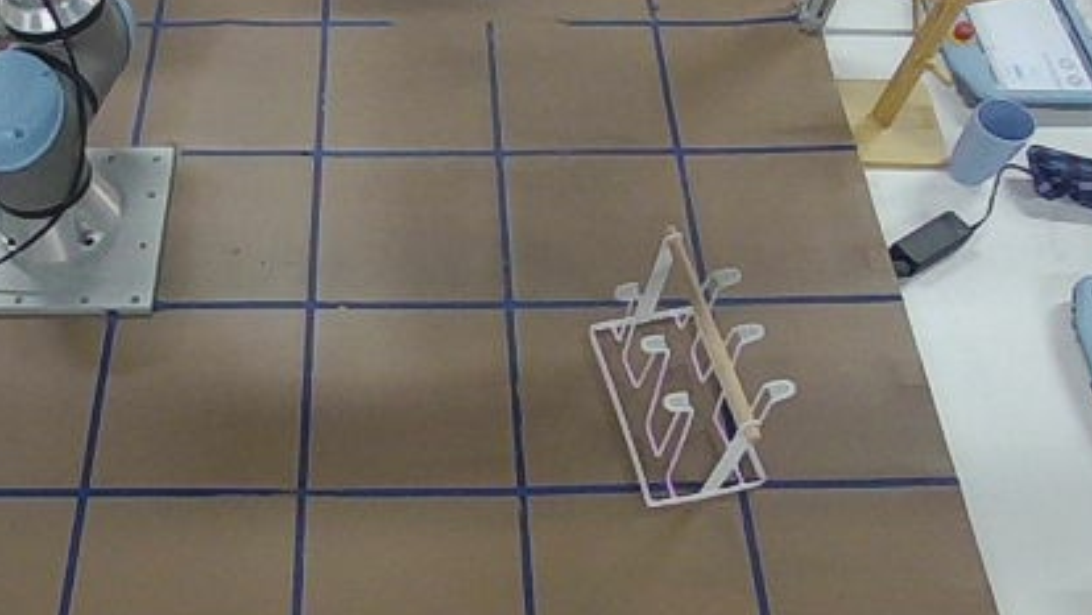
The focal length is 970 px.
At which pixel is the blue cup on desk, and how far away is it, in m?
(1001, 125), 1.314 m
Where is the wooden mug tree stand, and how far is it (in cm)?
(908, 117), 140.2 cm
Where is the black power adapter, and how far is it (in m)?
(945, 233), 1.300 m
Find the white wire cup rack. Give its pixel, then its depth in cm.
(673, 368), 113.6 cm
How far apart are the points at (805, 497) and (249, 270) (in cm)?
69.7
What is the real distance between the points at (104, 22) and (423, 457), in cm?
60.6
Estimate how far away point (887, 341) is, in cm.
114.8
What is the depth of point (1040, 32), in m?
1.470
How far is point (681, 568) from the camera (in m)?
1.018
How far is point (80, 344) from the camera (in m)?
1.157
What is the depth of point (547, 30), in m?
1.409
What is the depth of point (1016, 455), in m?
1.157
